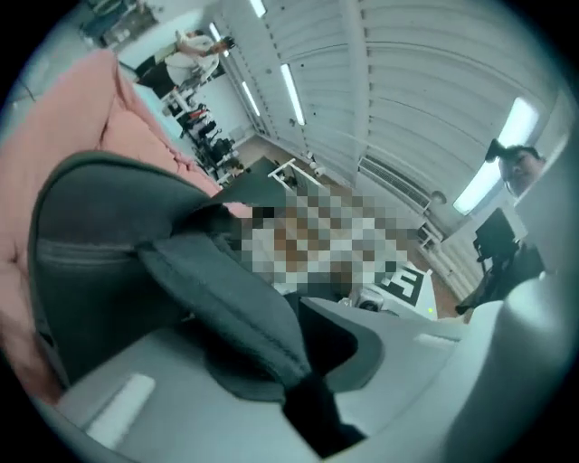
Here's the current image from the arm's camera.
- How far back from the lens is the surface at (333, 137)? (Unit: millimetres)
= 2500
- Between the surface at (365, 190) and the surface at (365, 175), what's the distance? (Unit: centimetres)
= 30.0
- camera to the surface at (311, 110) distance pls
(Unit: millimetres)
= 2384
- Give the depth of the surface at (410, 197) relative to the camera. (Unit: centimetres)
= 151.5
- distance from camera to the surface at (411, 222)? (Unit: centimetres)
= 169.3
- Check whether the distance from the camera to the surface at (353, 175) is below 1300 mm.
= No.
